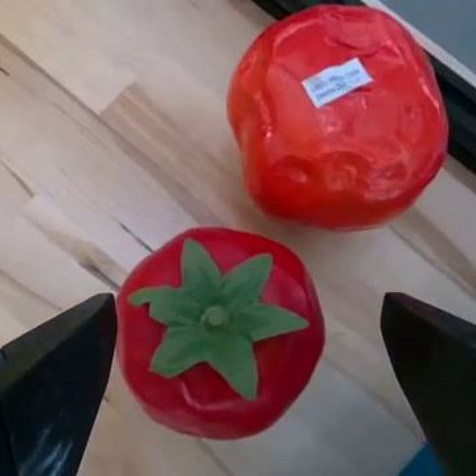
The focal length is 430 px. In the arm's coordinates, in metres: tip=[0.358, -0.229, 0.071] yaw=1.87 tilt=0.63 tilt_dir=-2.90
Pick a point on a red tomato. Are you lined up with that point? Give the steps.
Red tomato: pixel (220, 332)
Going straight down, the gripper lands at: (249, 315)
Error right in the image ≈ -0.008 m
Error up in the image ≈ -0.005 m
Image right, in the arm's axes = (cos(yaw), sin(yaw)) = (cos(1.87), sin(1.87)) = (-0.295, 0.956)
Image up, in the arm's axes = (-sin(yaw), cos(yaw)) = (-0.956, -0.295)
Move = error right × image right + error up × image up = -0.008 × (-0.295, 0.956) + (-0.005) × (-0.956, -0.295) = (0.007, -0.006) m
New position = tip + move = (0.358, -0.229) + (0.007, -0.006) = (0.365, -0.235) m
Length of the move = √(0.007² + (-0.006)²) = 0.009 m
Lined up (within 0.02 m)? 0.009 < 0.02, so yes
